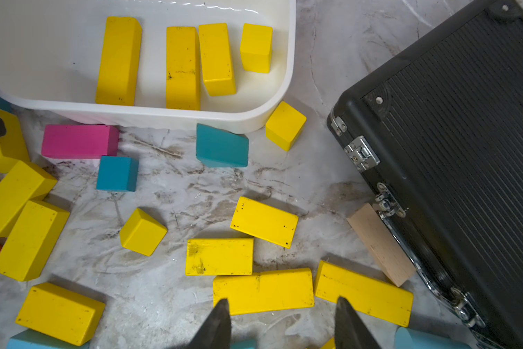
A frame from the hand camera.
The yellow bar lies to the gripper's left.
Ignoring sideways offset, the yellow bar is ahead of the fingertips along the approach axis by eight centimetres.
